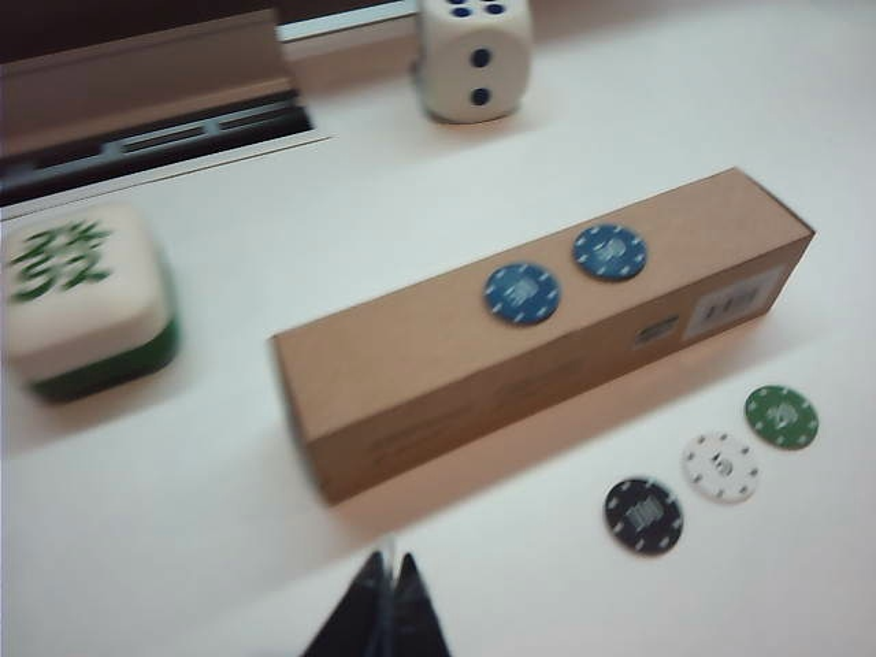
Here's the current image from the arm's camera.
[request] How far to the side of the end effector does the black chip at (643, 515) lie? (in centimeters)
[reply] 11 centimeters right.
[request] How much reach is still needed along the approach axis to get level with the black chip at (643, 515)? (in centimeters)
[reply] 17 centimeters.
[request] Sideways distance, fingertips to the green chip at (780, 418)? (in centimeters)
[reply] 19 centimeters right.
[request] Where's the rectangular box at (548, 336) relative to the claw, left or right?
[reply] Right.
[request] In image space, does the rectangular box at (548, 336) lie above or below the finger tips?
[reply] Above.
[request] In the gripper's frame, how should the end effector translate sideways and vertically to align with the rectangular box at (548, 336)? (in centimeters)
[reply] 6 centimeters right; 7 centimeters down.
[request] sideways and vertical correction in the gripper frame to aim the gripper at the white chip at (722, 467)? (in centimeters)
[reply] 15 centimeters right; 15 centimeters down.
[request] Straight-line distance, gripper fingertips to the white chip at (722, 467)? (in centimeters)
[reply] 29 centimeters.
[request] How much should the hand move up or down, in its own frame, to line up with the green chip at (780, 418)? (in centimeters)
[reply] 13 centimeters down.
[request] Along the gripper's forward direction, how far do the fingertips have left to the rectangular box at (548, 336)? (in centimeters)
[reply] 20 centimeters.
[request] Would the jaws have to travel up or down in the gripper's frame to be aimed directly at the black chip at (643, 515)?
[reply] Down.
